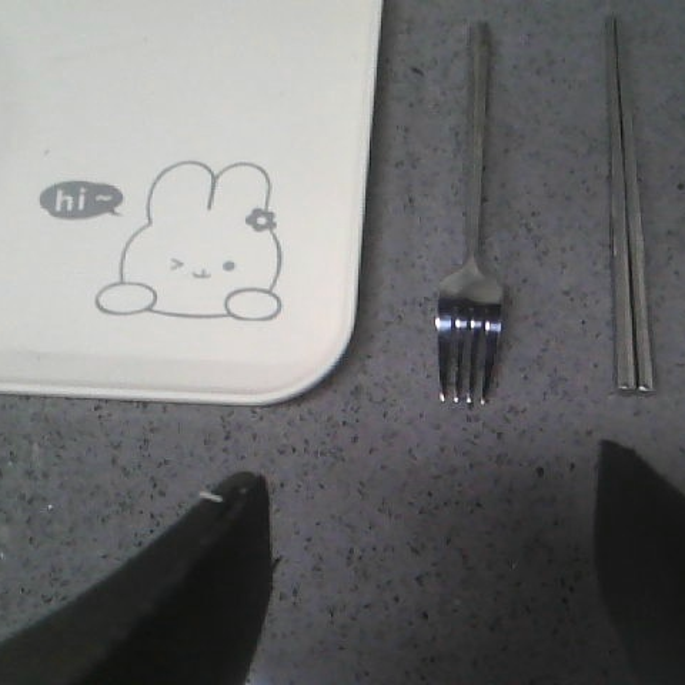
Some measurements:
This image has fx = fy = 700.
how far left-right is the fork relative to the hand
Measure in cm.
right by 1.2 centimeters

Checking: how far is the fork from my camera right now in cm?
about 25.7 centimeters

